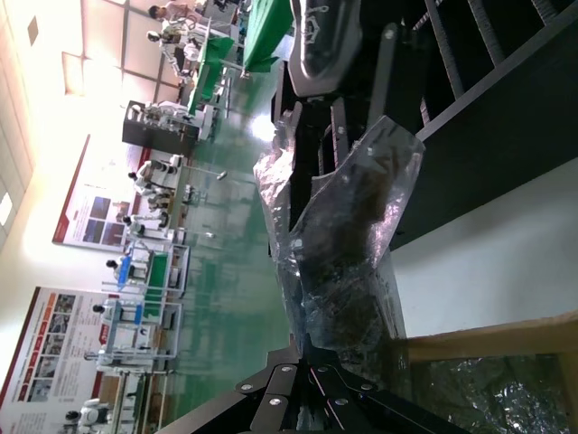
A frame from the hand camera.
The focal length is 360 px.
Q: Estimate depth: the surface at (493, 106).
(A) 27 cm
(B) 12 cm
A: (A) 27 cm
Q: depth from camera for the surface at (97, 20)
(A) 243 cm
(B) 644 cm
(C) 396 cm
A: (B) 644 cm
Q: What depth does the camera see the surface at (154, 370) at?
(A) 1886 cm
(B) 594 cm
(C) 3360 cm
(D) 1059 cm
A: (B) 594 cm
